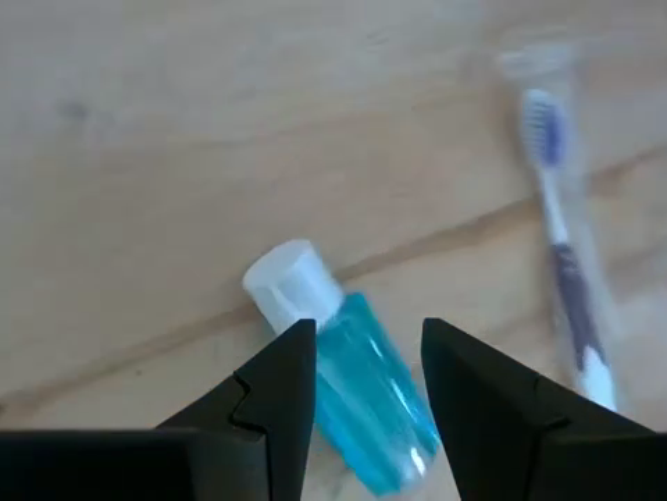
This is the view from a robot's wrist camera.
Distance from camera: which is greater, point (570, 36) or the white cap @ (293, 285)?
point (570, 36)
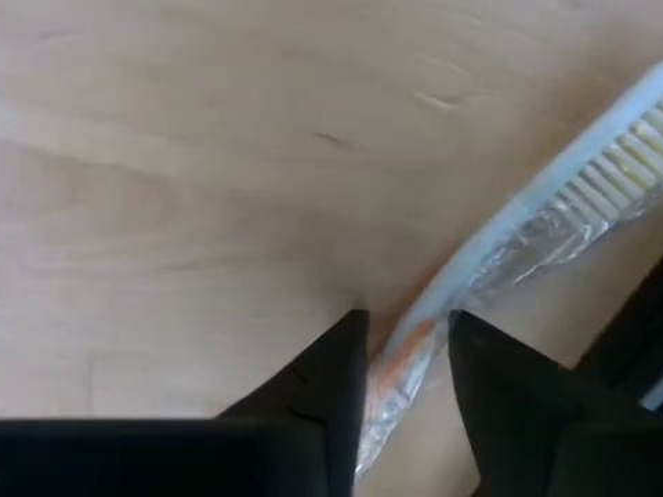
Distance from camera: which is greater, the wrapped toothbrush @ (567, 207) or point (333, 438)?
wrapped toothbrush @ (567, 207)
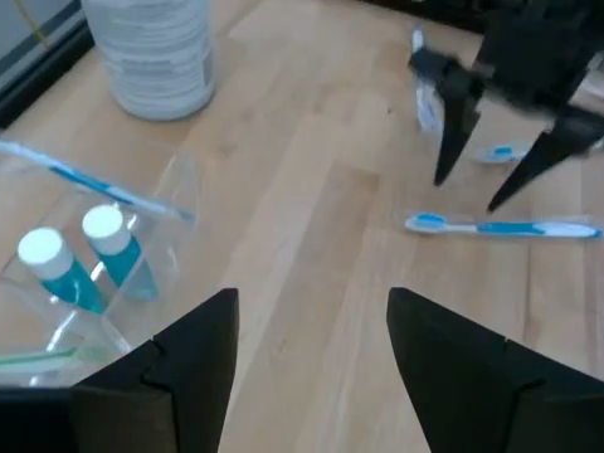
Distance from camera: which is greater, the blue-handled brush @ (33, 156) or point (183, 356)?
blue-handled brush @ (33, 156)
